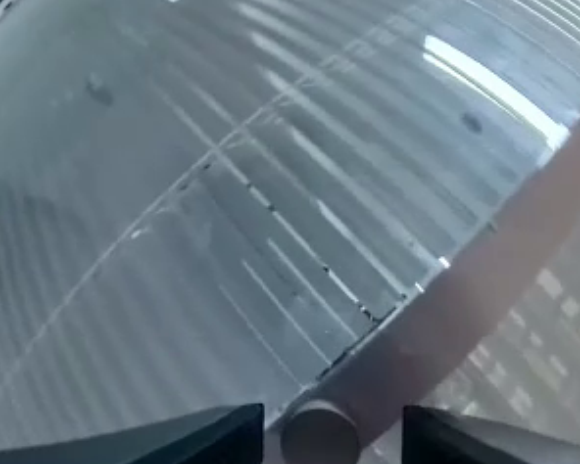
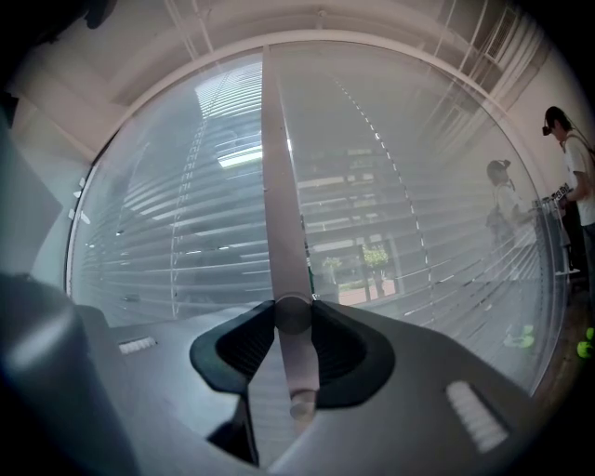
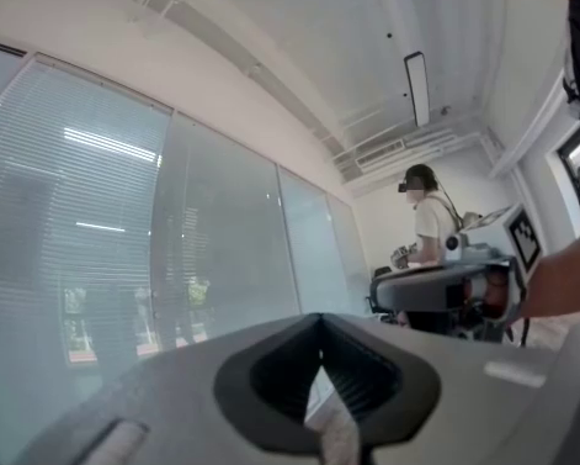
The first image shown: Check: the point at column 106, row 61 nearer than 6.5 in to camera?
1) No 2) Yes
1
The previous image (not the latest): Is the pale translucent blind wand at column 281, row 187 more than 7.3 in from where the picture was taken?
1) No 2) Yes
1
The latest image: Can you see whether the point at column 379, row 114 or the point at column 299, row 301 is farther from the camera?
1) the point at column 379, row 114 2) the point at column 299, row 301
1
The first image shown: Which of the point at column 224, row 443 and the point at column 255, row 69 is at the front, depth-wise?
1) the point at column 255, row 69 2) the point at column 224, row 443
2
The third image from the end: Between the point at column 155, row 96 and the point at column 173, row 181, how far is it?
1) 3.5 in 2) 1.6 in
1
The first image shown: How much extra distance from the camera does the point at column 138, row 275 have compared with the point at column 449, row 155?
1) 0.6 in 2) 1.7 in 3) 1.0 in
3
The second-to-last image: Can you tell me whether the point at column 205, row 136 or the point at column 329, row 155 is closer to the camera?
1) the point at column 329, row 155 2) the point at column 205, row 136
1
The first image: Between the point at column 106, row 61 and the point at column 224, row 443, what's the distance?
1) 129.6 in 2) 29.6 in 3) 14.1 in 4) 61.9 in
3
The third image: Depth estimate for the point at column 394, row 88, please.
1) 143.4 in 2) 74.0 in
2
